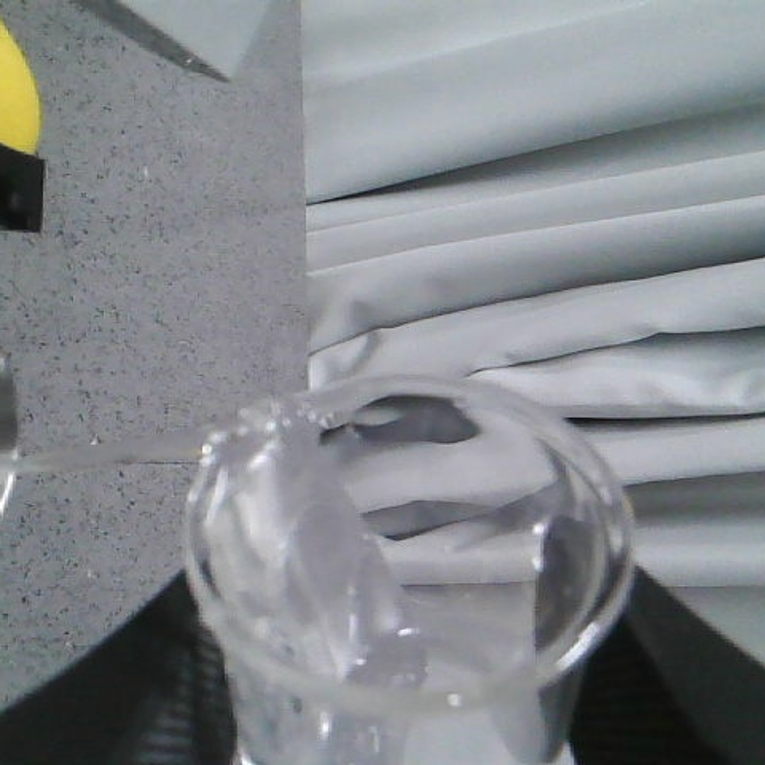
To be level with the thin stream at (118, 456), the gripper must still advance 239mm.
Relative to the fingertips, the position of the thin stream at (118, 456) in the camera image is higher.
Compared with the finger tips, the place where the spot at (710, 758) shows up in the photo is lower.
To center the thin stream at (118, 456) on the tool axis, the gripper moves 138mm left and 102mm down.
